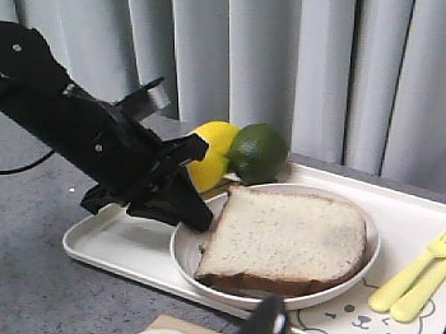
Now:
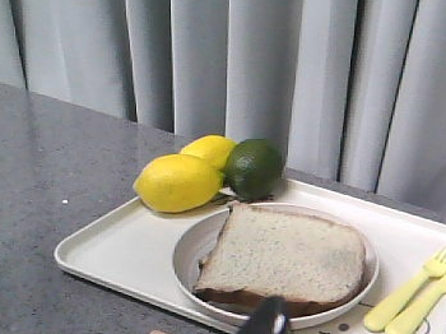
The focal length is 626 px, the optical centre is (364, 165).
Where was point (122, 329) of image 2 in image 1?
[131, 314]
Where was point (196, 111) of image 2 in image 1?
[200, 99]
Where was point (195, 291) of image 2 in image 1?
[197, 277]
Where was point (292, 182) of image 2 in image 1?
[296, 166]
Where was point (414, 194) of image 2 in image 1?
[418, 176]
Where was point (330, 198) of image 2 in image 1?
[335, 181]
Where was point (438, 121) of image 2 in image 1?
[441, 103]
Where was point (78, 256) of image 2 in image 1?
[86, 244]
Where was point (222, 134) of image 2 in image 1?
[226, 120]
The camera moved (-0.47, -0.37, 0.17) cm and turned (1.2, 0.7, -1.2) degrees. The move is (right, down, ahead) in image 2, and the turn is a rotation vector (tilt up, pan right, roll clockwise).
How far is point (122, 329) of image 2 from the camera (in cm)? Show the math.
Same point in image 1: (131, 314)
Lens distortion: small
With the camera's turn undone = (131, 314) rotated by (-1.2, -0.7, 1.2) degrees = (118, 324)
Disparity in y = 324 - 329 = -5 px, too small to triangulate
Depth ≈ 52.7 cm
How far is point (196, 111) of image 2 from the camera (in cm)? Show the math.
Same point in image 1: (200, 99)
Lens distortion: small
With the camera's turn undone = (200, 99) rotated by (-1.2, -0.7, 1.2) degrees = (193, 109)
Disparity in x = 193 - 196 = -3 px, too small to triangulate
Depth ≈ 89.9 cm
